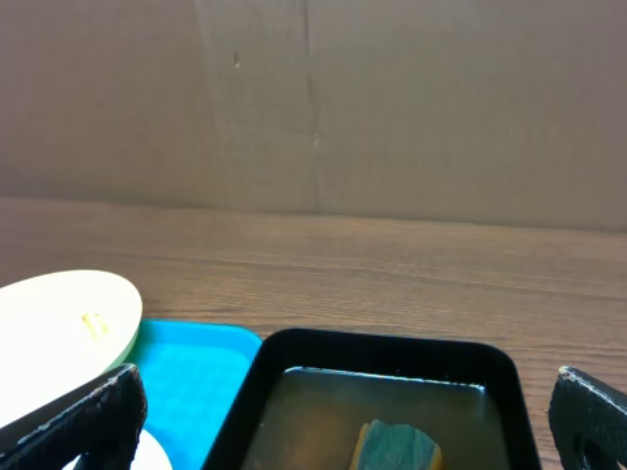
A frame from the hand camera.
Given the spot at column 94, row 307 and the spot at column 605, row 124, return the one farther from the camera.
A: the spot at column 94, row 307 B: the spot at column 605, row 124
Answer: B
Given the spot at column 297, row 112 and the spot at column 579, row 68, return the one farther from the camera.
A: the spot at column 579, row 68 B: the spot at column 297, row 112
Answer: B
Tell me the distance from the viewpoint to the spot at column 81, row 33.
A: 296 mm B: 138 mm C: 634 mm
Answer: C
